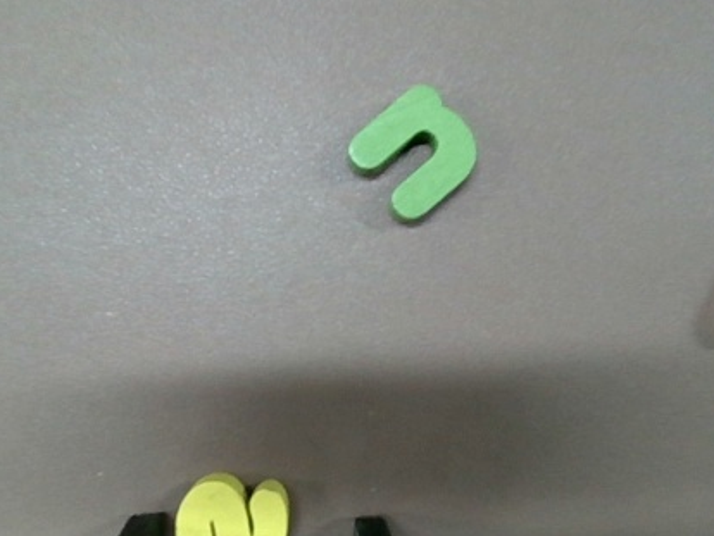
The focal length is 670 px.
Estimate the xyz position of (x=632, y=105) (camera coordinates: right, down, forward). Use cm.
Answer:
(6.2, -3.7, 15.9)

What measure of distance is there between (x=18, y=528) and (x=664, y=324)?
0.514ft

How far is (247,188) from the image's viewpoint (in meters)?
0.153

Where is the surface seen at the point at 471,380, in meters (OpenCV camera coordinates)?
(0.026, 0.026, 0.154)

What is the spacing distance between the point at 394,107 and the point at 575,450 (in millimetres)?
88

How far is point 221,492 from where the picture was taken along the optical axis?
0.472 feet

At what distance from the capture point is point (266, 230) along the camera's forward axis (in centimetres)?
15.3

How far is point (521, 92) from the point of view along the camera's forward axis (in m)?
0.158

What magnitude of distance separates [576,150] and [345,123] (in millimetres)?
53

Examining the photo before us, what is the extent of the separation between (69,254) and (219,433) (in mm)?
54

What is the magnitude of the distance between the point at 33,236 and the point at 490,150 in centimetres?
10.7

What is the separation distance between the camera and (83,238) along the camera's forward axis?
0.491 feet

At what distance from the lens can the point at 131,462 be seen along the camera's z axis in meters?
0.149

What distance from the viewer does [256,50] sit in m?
0.154

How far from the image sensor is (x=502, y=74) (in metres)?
0.158

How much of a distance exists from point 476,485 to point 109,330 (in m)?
0.092

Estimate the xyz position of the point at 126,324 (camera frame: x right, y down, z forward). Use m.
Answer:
(-0.053, 0.013, 0.150)

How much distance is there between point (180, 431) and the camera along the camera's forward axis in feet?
0.491
